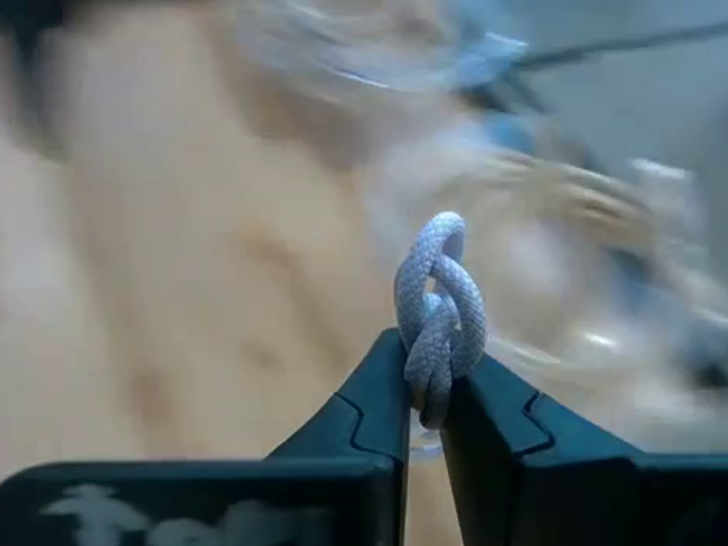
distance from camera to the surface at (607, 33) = 2135 mm
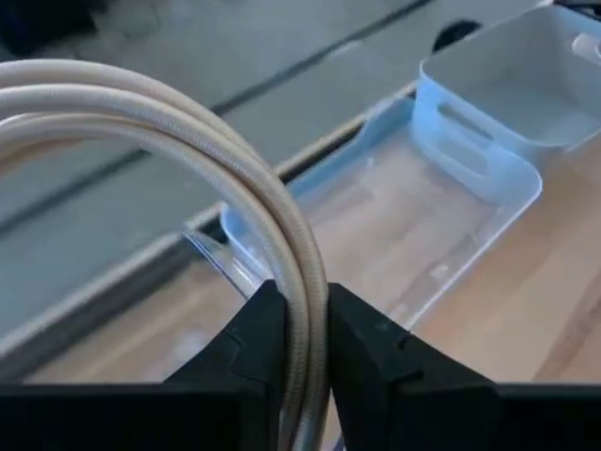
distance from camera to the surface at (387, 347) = 71 mm
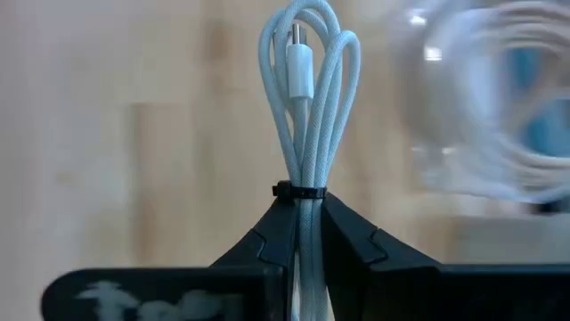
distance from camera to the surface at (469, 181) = 283 mm
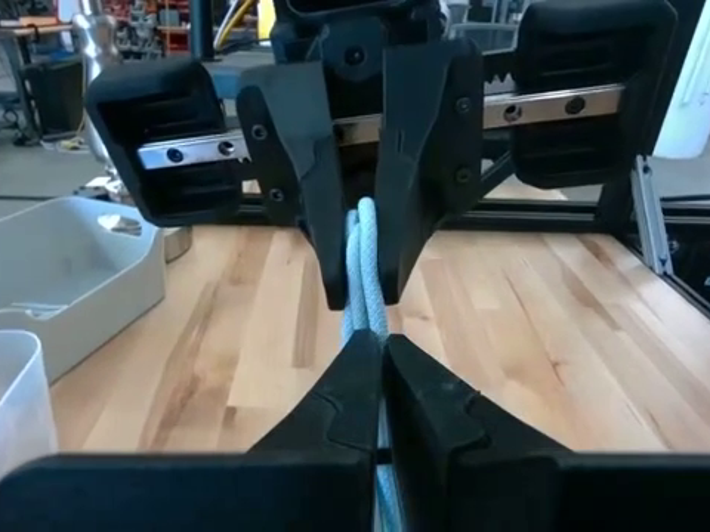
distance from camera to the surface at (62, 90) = 3805 mm
